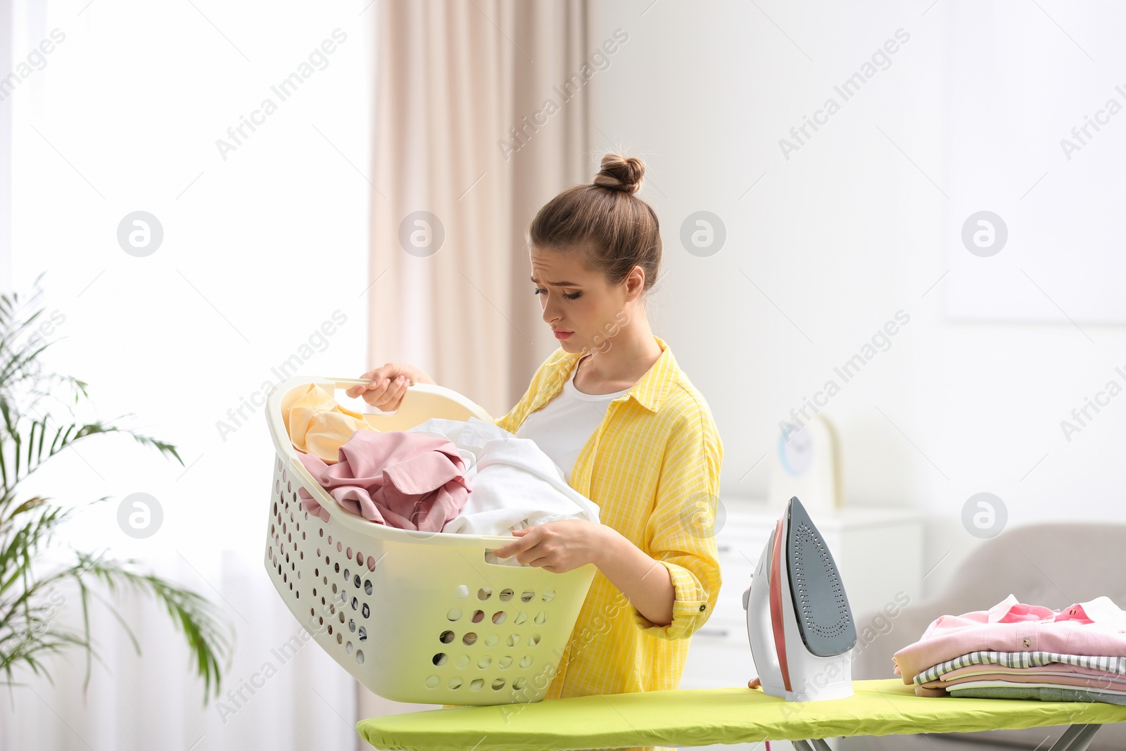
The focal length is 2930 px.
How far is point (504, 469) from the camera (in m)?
4.141
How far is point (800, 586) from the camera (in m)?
4.177
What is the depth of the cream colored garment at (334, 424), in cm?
441.1
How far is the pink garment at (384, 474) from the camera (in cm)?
409.6
